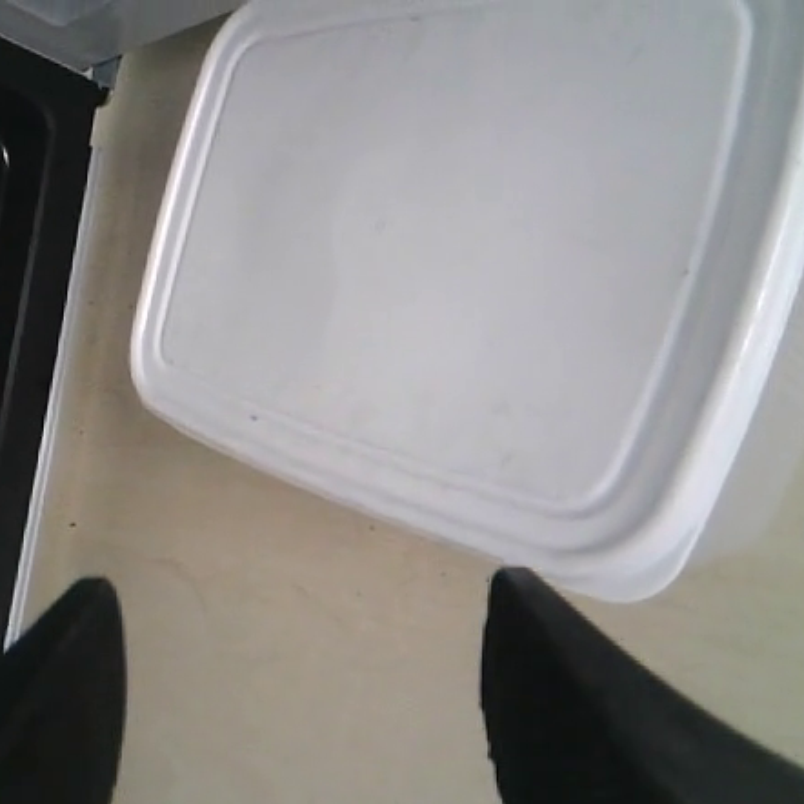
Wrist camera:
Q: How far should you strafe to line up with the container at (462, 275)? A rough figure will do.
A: right: 4 cm
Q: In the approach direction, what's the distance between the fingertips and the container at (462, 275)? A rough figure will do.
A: 11 cm
